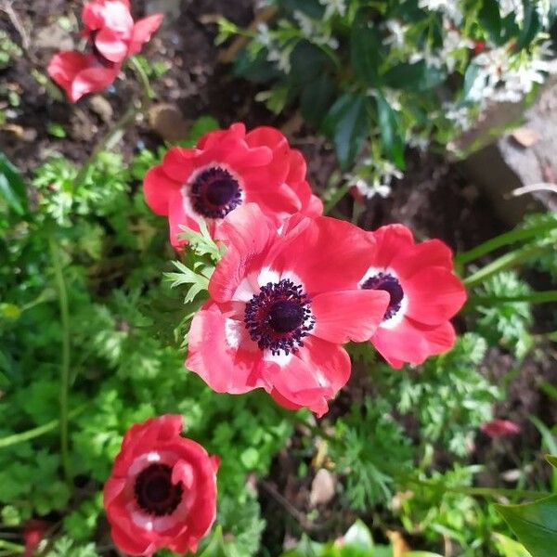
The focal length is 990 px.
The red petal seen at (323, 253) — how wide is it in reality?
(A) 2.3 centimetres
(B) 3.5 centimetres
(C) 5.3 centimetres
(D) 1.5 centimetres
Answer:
(B) 3.5 centimetres
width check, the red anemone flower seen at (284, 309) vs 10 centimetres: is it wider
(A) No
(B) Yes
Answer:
(A) No
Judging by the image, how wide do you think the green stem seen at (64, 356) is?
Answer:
0.3 centimetres
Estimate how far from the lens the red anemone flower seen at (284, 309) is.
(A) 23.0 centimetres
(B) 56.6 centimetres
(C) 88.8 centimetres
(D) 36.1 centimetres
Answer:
(D) 36.1 centimetres
